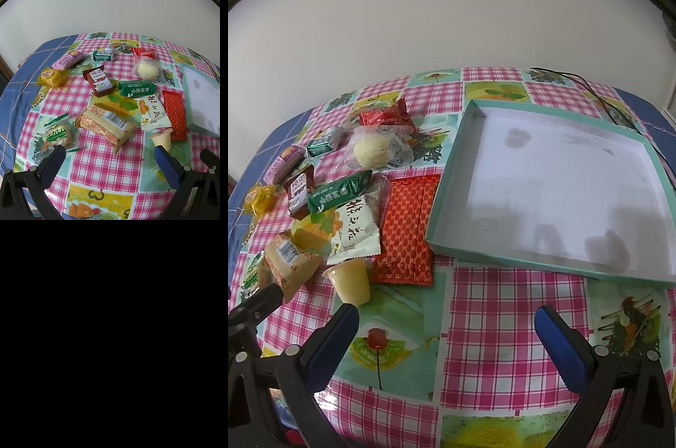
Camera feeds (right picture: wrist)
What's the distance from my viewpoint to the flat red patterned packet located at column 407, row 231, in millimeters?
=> about 201 millimeters
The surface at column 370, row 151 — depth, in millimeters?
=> about 239 millimeters
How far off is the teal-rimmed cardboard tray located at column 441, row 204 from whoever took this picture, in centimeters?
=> about 20.4 centimeters
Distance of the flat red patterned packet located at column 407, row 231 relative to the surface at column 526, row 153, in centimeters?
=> about 17.2 centimeters
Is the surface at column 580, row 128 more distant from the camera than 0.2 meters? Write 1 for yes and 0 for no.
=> 1
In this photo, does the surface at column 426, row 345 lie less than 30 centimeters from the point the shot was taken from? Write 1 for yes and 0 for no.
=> 1
